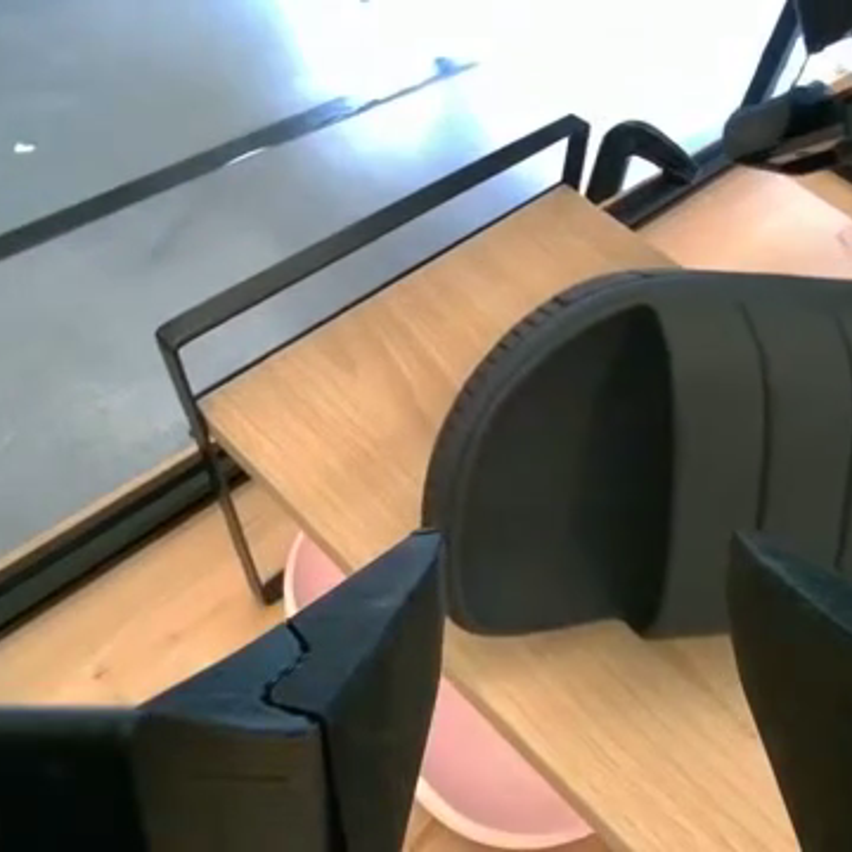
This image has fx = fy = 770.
**Question:** If you walked around to the far side and faced the camera, would the black slide near (699, 405) be on your right or left relative to the soft-looking pink slide near (483, 791)?
**Answer:** left

**Question:** A person stands in front of the camera, facing it. Which of their hands, left or right, is nearer to the black slide near (699, 405)?
**Answer:** left

**Question:** If this photo were converted to a disparity image with closer points shown lighter, which would be darker, the black slide near (699, 405) or the soft-looking pink slide near (483, 791)?
**Answer:** the soft-looking pink slide

